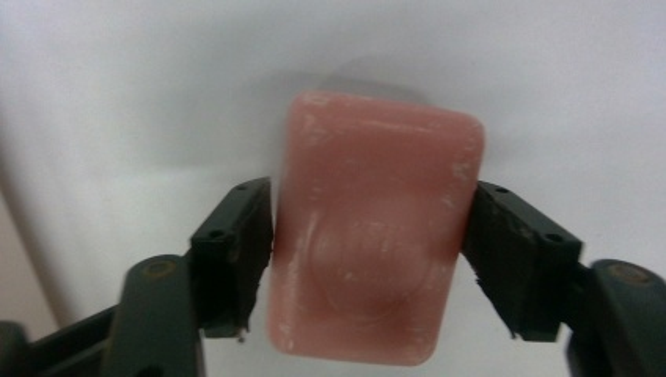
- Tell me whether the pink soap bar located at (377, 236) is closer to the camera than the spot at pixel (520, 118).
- Yes
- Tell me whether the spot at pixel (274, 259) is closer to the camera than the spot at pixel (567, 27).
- Yes
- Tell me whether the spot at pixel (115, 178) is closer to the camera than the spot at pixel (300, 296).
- No
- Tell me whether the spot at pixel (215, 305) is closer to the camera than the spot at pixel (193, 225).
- Yes
